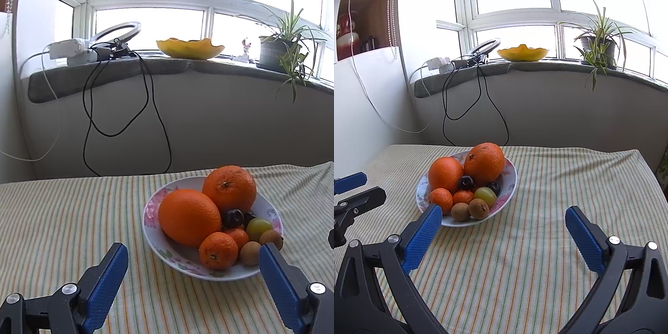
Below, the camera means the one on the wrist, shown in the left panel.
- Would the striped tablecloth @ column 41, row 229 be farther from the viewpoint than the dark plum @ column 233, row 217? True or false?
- True.
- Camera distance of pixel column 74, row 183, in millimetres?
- 359 mm.
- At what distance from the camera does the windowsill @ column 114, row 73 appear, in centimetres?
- 47.2 cm.
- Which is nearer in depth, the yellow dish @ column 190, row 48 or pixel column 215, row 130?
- The yellow dish @ column 190, row 48.
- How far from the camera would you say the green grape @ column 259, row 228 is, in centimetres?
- 22.0 cm.
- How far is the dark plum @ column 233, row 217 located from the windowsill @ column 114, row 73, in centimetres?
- 42.6 cm.
